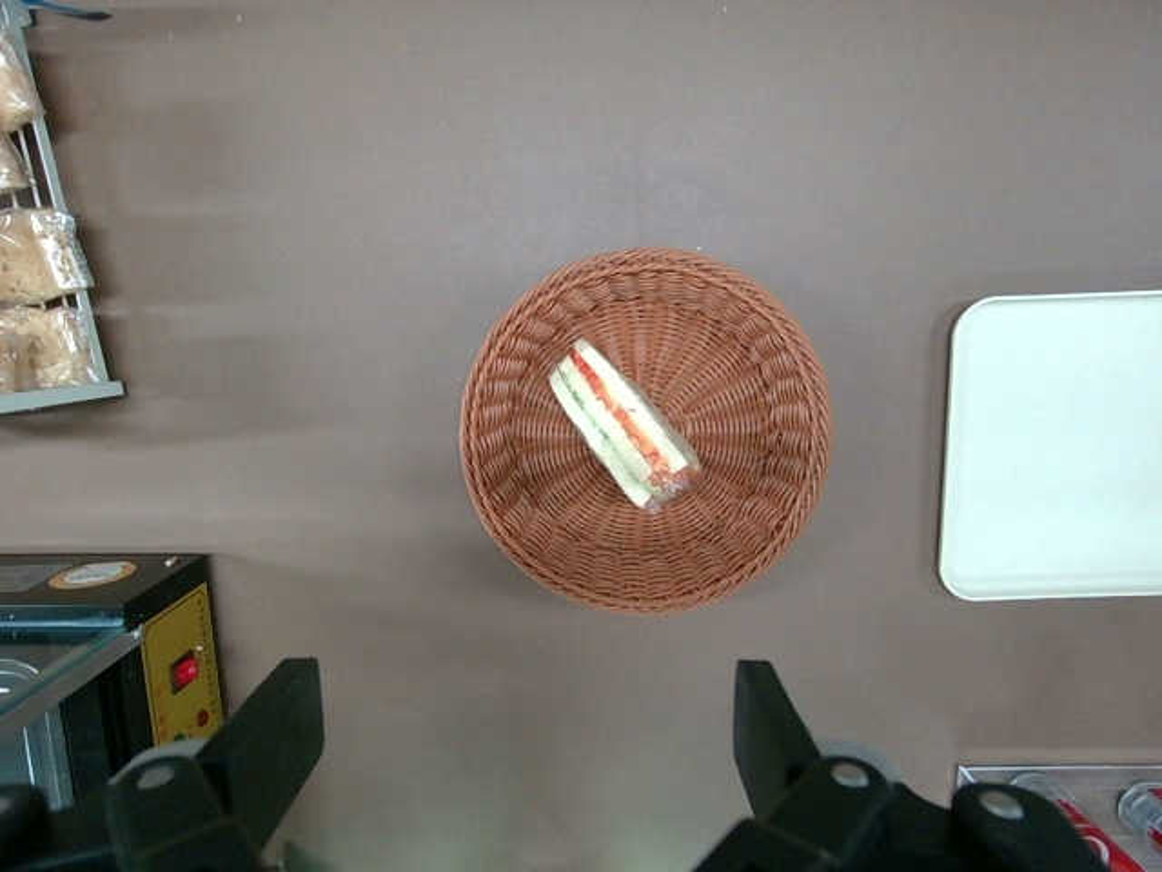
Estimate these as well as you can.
<question>Who's closer to the camera, the sandwich or the basket? Answer in a sentence.</question>
<answer>Of the sandwich and the basket, the one in front from the camera's view is the sandwich.</answer>
<question>Width across the sandwich, please. (Unit: m) Roughly is fine. Answer in a sentence.</question>
<answer>The sandwich is approximately 0.05 meters in width.</answer>
<question>How far off is the black appliance from whoever took this picture (m)? Roughly is fine. Answer in a sentence.</question>
<answer>The distance from the camera to the black appliance is 0.52 meters.</answer>
